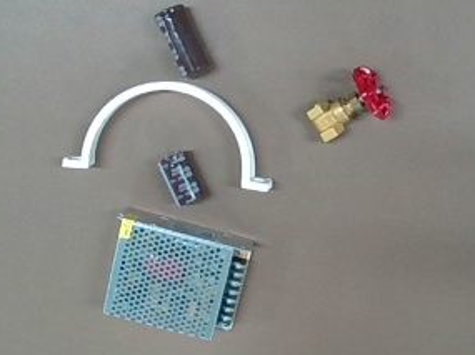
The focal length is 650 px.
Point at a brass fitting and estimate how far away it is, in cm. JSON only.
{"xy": [329, 115], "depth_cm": 59.3}
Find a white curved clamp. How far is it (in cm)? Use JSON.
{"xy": [87, 157], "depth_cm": 61.1}
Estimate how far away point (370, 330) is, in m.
0.657
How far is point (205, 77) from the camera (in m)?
0.614
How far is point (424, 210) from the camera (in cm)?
63.1
